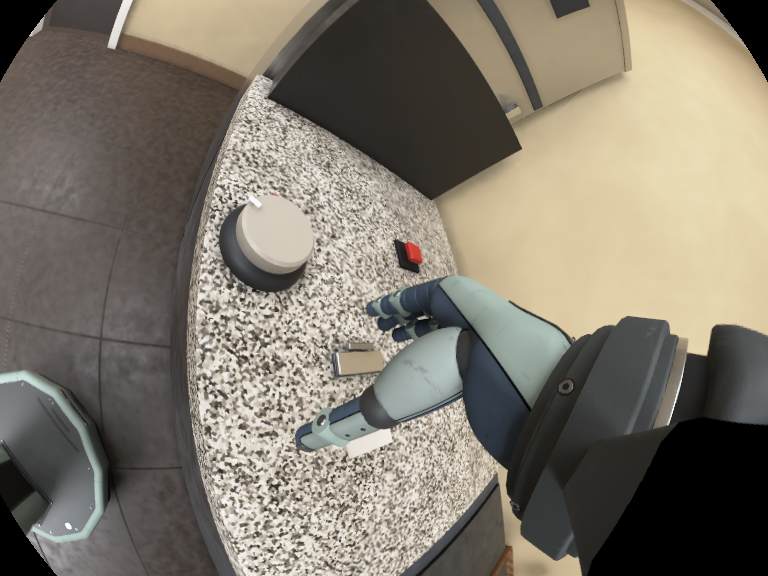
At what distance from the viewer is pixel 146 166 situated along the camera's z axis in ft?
2.767

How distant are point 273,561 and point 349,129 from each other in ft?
2.649

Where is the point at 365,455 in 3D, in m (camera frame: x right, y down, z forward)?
(-0.026, 0.236, 0.317)

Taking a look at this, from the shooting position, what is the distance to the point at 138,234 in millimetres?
777

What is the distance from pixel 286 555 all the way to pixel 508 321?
341mm

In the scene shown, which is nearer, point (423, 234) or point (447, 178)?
point (423, 234)

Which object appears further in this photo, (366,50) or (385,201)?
(385,201)

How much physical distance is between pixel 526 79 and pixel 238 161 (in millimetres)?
835

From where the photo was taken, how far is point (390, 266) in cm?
54.0

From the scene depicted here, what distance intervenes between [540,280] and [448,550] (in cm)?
74.0

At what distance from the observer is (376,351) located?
397mm

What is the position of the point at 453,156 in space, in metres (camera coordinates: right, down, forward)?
(0.210, -0.398, 0.707)

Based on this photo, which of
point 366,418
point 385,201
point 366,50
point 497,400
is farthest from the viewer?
point 385,201

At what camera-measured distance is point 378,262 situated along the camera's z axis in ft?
1.682

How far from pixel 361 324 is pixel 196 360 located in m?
0.255

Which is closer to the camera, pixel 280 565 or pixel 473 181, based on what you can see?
pixel 280 565

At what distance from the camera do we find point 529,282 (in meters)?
0.707

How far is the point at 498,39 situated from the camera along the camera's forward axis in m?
0.432

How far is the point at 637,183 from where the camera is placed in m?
0.480

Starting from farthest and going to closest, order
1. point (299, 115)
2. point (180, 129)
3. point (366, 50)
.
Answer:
point (180, 129), point (299, 115), point (366, 50)

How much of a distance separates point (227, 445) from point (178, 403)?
1.660ft

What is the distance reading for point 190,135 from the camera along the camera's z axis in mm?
1087

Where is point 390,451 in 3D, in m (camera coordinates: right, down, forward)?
(0.010, 0.253, 0.353)
